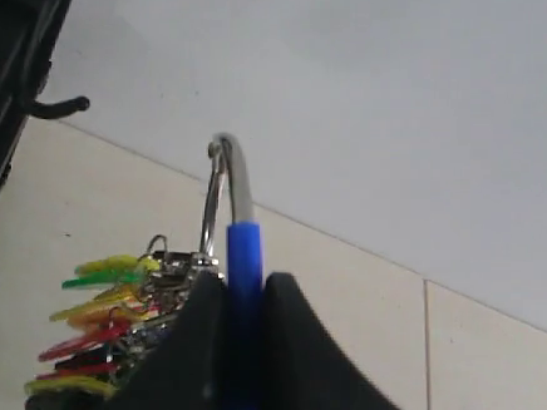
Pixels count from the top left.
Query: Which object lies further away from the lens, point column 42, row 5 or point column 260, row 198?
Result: Point column 260, row 198.
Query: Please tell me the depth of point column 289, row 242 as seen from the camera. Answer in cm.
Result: 67.2 cm.
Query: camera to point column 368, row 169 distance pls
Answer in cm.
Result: 59.4 cm.
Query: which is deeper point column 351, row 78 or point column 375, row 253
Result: Point column 375, row 253.
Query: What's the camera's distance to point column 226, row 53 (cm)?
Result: 49.4 cm.
